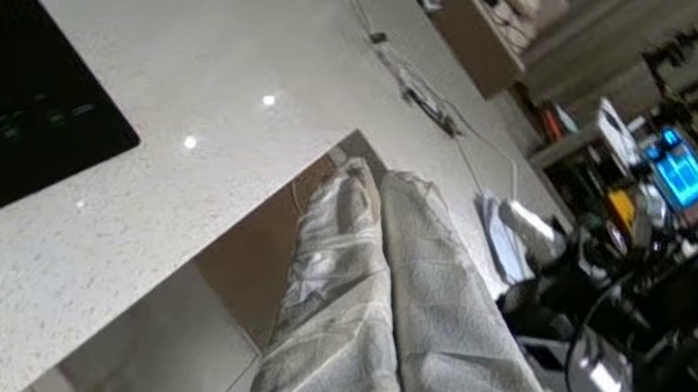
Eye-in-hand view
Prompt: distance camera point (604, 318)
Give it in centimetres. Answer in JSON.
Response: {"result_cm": 67.7}

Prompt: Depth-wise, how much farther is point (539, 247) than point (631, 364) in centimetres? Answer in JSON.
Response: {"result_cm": 40.5}

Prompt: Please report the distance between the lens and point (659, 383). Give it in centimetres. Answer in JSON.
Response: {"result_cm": 67.6}

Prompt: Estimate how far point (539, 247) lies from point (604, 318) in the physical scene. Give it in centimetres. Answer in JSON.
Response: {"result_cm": 42.1}

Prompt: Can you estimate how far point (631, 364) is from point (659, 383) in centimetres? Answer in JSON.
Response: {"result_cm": 2.7}

